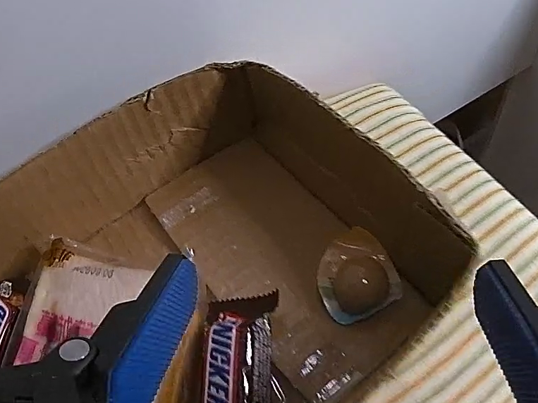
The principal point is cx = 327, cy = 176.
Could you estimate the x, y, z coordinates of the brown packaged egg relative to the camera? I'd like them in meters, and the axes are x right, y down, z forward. [0.012, 0.061, 0.195]
